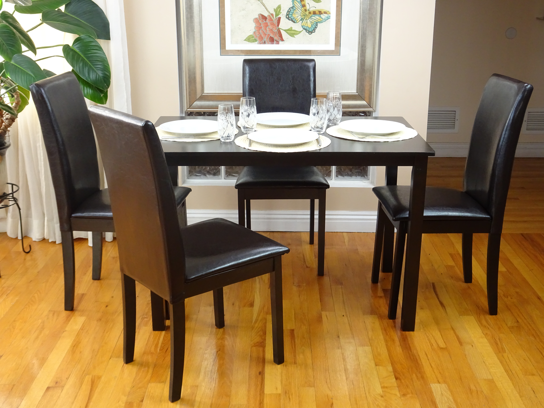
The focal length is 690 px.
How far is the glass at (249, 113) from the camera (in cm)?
280.6
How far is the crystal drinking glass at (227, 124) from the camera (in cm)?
266.3
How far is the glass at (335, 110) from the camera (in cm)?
296.2
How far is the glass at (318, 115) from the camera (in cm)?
280.4
